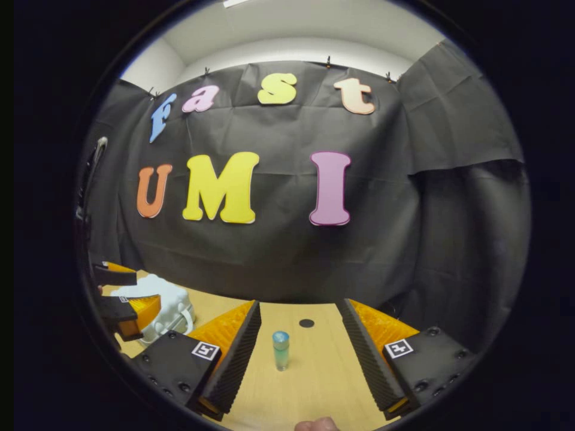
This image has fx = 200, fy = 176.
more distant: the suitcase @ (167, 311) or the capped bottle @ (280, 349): The suitcase
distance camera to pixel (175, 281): 0.757 m
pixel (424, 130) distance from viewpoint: 0.631 m
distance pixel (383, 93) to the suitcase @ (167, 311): 1.387 m
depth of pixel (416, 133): 0.684 m
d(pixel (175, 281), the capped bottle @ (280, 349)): 0.717 m
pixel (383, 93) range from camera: 0.708 m
